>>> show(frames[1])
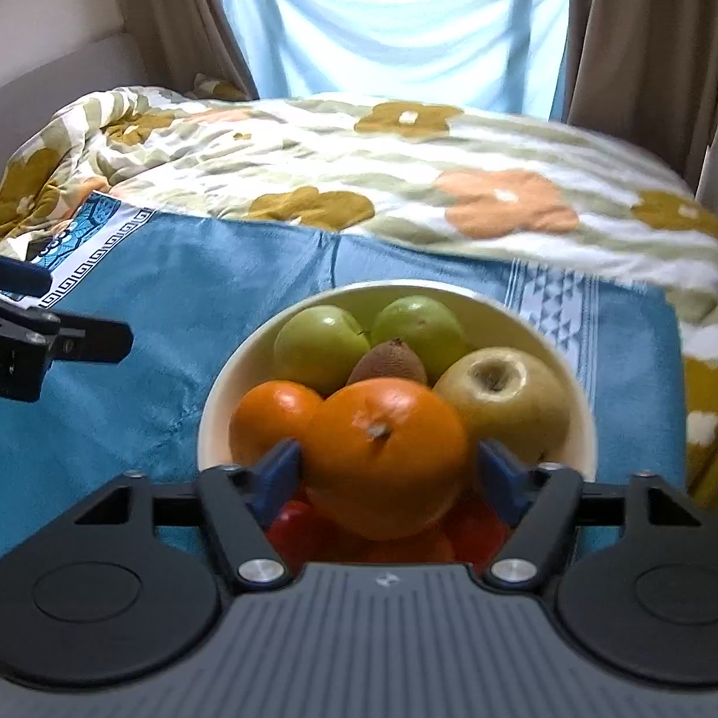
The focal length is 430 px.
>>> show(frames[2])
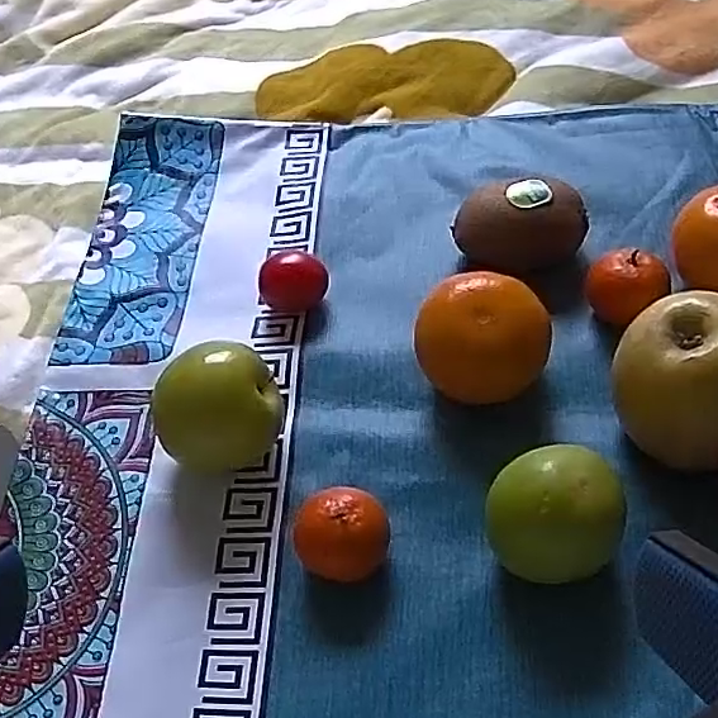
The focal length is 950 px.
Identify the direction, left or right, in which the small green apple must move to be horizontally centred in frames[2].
left

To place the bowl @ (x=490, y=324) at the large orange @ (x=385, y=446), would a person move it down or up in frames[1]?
down

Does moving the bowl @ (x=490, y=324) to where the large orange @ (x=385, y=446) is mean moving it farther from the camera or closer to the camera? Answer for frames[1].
closer

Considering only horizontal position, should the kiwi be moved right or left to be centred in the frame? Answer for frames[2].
left

